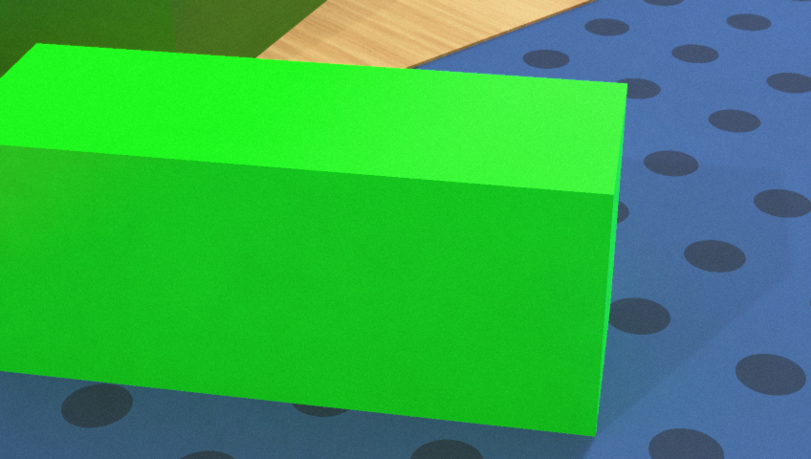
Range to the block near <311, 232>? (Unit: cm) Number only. 27.6
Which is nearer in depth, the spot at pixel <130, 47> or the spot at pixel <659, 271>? spot at pixel <659, 271>
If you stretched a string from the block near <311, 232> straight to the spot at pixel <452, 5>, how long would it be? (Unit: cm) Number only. 23.2
